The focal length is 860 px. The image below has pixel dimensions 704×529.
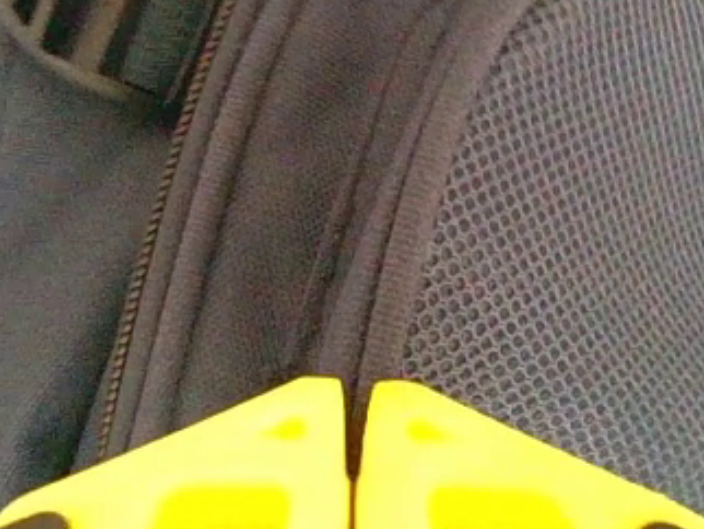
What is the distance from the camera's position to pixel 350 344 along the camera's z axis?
0.340 ft

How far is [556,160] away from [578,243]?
1.3cm

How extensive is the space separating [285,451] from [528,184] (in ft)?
0.194

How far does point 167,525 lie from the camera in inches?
2.79

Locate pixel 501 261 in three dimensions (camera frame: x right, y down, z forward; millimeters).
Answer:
(20, -1, 118)

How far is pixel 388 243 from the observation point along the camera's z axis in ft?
0.348

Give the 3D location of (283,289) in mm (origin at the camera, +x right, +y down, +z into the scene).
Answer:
(-9, 3, 116)

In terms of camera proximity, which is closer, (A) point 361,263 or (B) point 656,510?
(B) point 656,510

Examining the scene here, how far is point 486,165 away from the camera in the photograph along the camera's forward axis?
0.115 metres

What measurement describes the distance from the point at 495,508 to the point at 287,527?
0.059 feet

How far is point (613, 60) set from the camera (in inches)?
4.97

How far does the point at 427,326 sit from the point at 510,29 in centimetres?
4.2

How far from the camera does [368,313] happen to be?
0.342ft

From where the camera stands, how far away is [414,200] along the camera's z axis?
10.7 centimetres

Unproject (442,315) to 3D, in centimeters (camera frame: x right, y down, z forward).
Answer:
(1.2, 0.6, 11.3)

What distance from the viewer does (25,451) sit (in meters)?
0.128

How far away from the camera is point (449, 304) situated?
0.373 feet

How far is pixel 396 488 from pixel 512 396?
52 millimetres

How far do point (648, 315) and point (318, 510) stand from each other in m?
0.083

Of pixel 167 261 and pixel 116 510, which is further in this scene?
pixel 167 261

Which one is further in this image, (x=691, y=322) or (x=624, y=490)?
(x=691, y=322)
